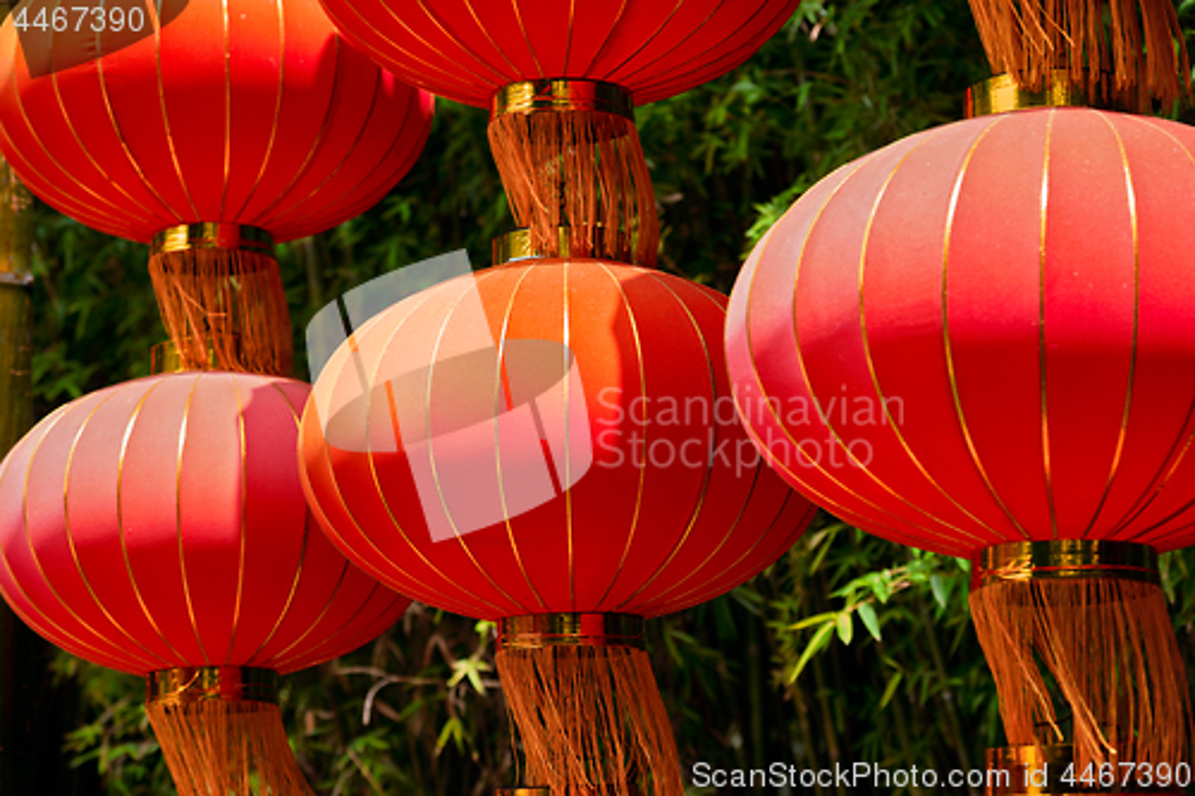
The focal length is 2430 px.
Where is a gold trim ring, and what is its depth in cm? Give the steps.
Location: (1064, 562)
Edges: (971, 565), (1155, 560)
Apparent size = √((1155 - 971)² + (565 - 560)²) = 184 px
Real size ≈ 12.3 cm
Distance from the camera = focal length × real size / apparent size = 2430 × 12.3 / 184 = 162.4 cm
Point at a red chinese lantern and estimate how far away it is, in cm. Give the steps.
Location: (550, 488)
Edges: (460, 278), (679, 790)
Apparent size = √((679 - 460)² + (790 - 278)²) = 557 px
Real size ≈ 41.1 cm
Distance from the camera = focal length × real size / apparent size = 2430 × 41.1 / 557 = 179.3 cm
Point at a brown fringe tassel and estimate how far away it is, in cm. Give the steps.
Location: (579, 182)
Edges: (500, 115), (656, 249)
Apparent size = √((656 - 500)² + (249 - 115)²) = 206 px
Real size ≈ 16.4 cm
Distance from the camera = focal length × real size / apparent size = 2430 × 16.4 / 206 = 193.5 cm
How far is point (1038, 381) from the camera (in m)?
1.508
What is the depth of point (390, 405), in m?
1.771
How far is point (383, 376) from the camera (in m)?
1.787
